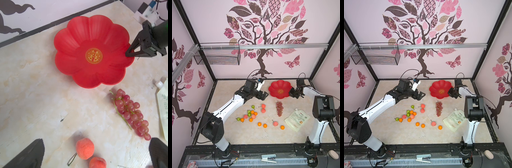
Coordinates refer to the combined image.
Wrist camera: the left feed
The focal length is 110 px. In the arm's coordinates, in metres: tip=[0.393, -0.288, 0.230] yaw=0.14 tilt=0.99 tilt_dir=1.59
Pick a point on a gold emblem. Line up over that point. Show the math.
Gold emblem: pixel (94, 55)
Where the gripper would land: (80, 148)
Error right in the image ~ 0.034 m
Error up in the image ~ 0.270 m
Image right, in the arm's axes = (cos(yaw), sin(yaw)) = (cos(0.14), sin(0.14)) = (0.990, 0.140)
Image up, in the arm's axes = (-sin(yaw), cos(yaw)) = (-0.140, 0.990)
Move = error right * image right + error up * image up = 0.034 * (0.990, 0.140) + 0.270 * (-0.140, 0.990) = (-0.004, 0.272) m
Target = tip + move = (0.393, -0.288) + (-0.004, 0.272) = (0.389, -0.016) m
Distance to move = sqrt((-0.004)**2 + 0.272**2) = 0.272 m
Already lined up (within 0.02 m)? 0.272 >= 0.02, so no
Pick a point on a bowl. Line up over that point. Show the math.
Bowl: pixel (83, 38)
Where the gripper would land: (80, 148)
Error right in the image ~ -0.008 m, after correcting for the viewing angle (in raw pixels, the point is right of the landing spot)
Error up in the image ~ 0.329 m
Image right, in the arm's axes = (cos(yaw), sin(yaw)) = (cos(0.14), sin(0.14)) = (0.990, 0.140)
Image up, in the arm's axes = (-sin(yaw), cos(yaw)) = (-0.140, 0.990)
Move = error right * image right + error up * image up = -0.008 * (0.990, 0.140) + 0.329 * (-0.140, 0.990) = (-0.054, 0.325) m
Target = tip + move = (0.393, -0.288) + (-0.054, 0.325) = (0.339, 0.037) m
Distance to move = sqrt((-0.054)**2 + 0.325**2) = 0.329 m
Already lined up (within 0.02 m)? 0.329 >= 0.02, so no
